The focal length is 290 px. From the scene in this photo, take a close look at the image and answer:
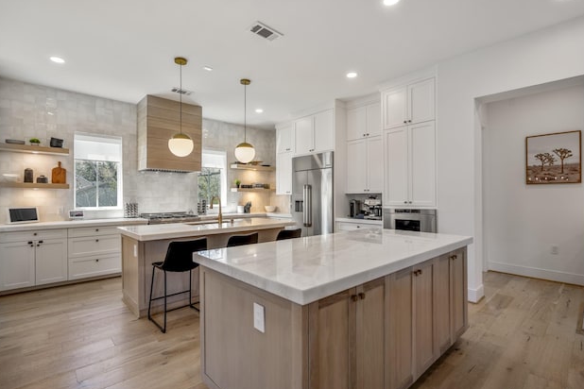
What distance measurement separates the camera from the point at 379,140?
4.82 metres

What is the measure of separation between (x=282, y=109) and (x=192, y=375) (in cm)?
465

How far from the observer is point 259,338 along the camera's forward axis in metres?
1.39

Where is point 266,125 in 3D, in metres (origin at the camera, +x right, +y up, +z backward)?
(-0.61, 1.61, -6.84)

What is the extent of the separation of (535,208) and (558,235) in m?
0.46

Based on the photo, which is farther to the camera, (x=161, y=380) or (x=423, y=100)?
(x=423, y=100)

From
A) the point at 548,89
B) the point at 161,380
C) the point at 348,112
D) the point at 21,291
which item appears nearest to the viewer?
the point at 161,380

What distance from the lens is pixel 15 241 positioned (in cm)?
373

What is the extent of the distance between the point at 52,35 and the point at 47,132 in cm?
197

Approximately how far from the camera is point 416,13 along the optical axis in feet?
8.87

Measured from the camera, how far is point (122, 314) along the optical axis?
3.09 m

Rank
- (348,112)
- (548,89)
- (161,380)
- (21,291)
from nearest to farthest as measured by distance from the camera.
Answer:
(161,380), (548,89), (21,291), (348,112)

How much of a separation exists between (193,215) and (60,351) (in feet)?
10.3

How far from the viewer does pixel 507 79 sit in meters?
3.20

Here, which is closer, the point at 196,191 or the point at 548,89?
the point at 548,89

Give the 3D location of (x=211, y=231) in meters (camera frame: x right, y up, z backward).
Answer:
(-0.88, -0.41, -3.20)

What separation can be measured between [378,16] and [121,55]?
2884 mm

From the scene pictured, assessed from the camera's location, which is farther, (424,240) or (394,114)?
(394,114)

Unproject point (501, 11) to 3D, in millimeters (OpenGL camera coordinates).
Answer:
(1882, 1644, -2681)

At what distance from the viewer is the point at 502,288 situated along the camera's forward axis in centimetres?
395

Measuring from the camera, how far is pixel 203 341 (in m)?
1.82

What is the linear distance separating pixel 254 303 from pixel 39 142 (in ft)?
15.1

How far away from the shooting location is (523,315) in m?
3.06
